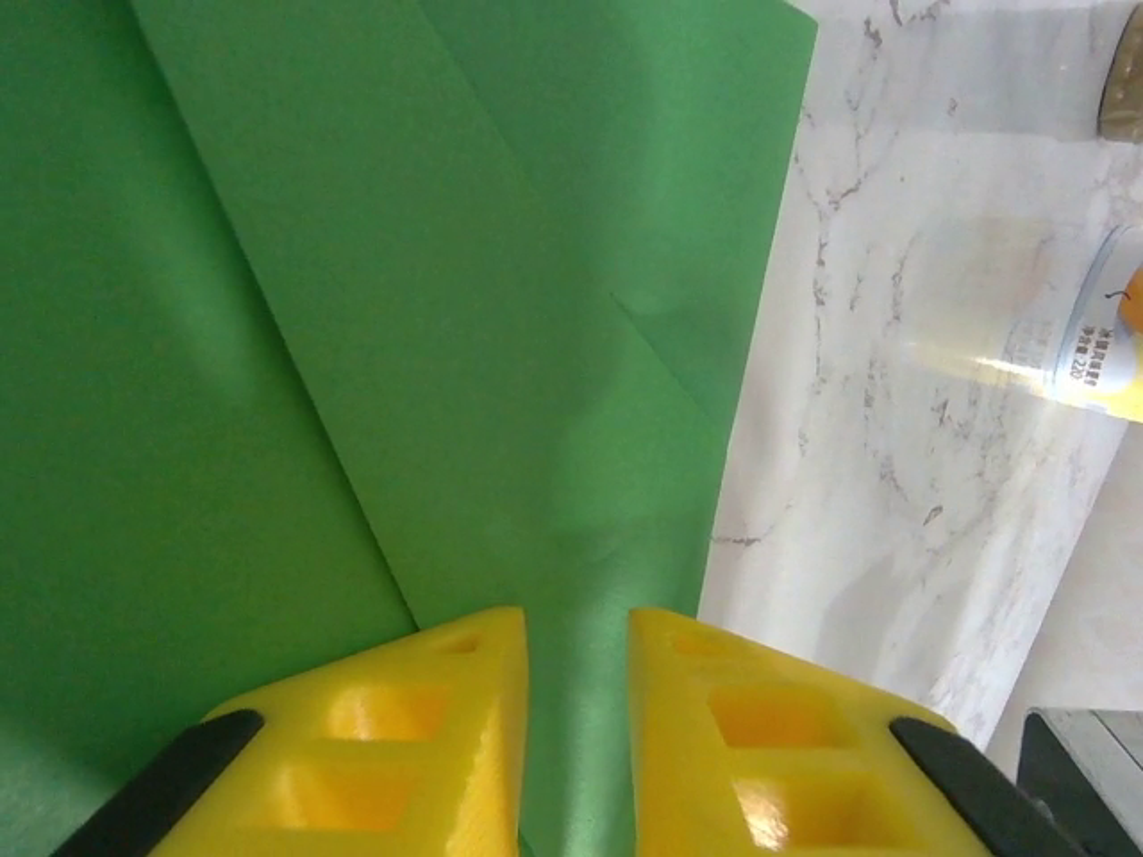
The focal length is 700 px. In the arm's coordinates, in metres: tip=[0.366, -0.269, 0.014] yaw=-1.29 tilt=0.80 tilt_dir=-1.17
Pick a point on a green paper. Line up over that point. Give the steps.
Green paper: pixel (191, 561)
Spot straight below the gripper: (558, 630)
Offset right in the picture ≈ -0.041 m
Offset up in the picture ≈ 0.031 m
Picture right, in the arm's axes = (cos(yaw), sin(yaw)) = (cos(-1.29), sin(-1.29)) = (0.277, -0.961)
Picture up, in the arm's axes = (-sin(yaw), cos(yaw)) = (0.961, 0.277)
Move = offset right × picture right + offset up × picture up = -0.041 × (0.277, -0.961) + 0.031 × (0.961, 0.277) = (0.018, 0.048) m
Target = tip + move = (0.366, -0.269) + (0.018, 0.048) = (0.384, -0.221) m
Distance to move = √(0.018² + 0.048²) = 0.051 m
Lined up to begin with (within 0.02 m)? 0.051 ≥ 0.02, so no
